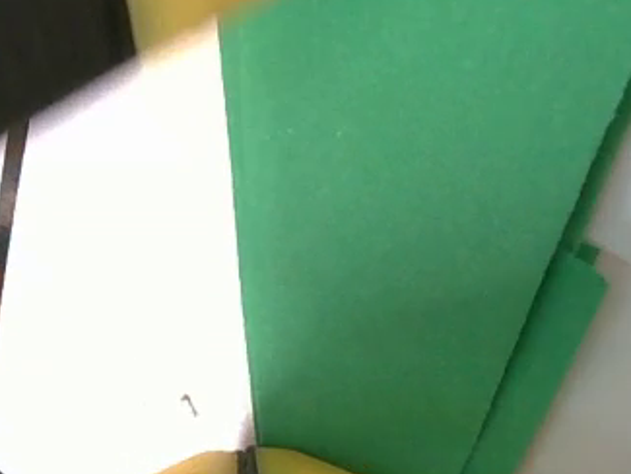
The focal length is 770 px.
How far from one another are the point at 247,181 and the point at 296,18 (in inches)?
0.69

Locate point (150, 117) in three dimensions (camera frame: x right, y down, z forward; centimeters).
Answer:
(-1.9, -1.4, 8.6)

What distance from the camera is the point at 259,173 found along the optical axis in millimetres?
78

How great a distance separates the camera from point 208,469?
0.084 metres

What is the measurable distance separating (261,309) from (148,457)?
30 millimetres

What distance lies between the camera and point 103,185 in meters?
0.091

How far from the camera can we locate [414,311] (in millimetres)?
73

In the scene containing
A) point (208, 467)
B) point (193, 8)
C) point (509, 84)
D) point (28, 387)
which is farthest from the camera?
point (28, 387)

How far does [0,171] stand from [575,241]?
2.88 inches

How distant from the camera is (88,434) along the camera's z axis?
0.335ft

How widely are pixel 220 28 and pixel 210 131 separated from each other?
1.1cm

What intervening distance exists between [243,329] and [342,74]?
1.22 inches

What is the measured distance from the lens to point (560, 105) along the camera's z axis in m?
0.063

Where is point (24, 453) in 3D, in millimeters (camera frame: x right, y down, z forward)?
(-43, 32, 110)

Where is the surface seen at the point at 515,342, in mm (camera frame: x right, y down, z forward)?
(17, 9, 69)

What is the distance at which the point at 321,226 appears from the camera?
2.97 inches

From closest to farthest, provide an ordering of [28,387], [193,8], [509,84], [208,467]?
[193,8]
[509,84]
[208,467]
[28,387]

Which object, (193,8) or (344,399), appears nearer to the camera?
(193,8)

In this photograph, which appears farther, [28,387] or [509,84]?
[28,387]

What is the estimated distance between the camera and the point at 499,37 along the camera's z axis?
63 millimetres

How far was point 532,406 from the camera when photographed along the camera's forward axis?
0.070 meters

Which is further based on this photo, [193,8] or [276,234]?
[276,234]
